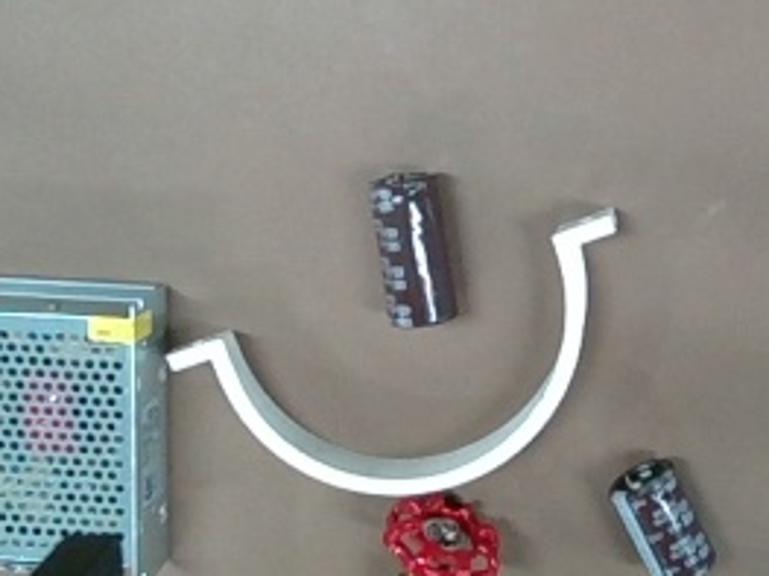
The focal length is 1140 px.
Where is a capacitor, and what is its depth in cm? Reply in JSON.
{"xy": [653, 504], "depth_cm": 47.4}
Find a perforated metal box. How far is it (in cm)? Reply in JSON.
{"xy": [36, 378], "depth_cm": 46.8}
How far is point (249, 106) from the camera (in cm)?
48.8
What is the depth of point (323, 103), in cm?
48.6
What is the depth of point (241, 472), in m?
0.509
